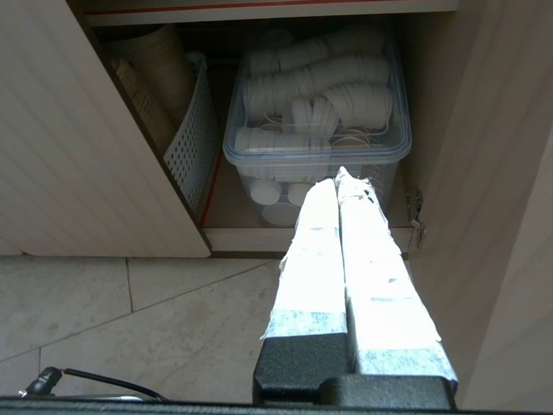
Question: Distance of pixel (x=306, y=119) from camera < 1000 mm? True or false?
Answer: True.

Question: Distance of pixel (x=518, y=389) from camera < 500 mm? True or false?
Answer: True.

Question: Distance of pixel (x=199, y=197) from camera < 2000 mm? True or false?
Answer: True.

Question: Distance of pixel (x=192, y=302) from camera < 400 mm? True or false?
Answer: False.

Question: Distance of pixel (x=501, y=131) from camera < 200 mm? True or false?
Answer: False.

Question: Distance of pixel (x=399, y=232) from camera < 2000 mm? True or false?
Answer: True.

